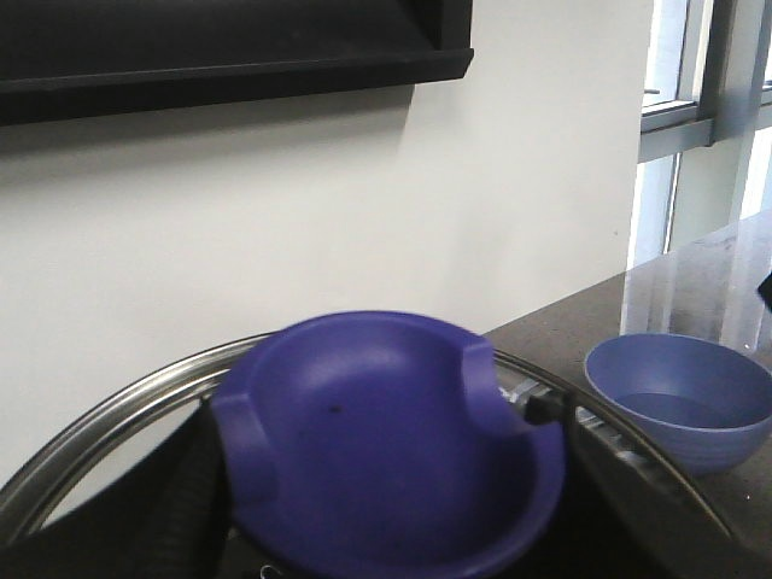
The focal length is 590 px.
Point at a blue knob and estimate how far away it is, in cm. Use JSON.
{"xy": [387, 442], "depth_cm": 11.0}
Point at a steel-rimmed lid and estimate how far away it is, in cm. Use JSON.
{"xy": [110, 416], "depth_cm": 15.9}
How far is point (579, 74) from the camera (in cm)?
65.1
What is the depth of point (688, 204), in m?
1.498
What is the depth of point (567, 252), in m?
0.728
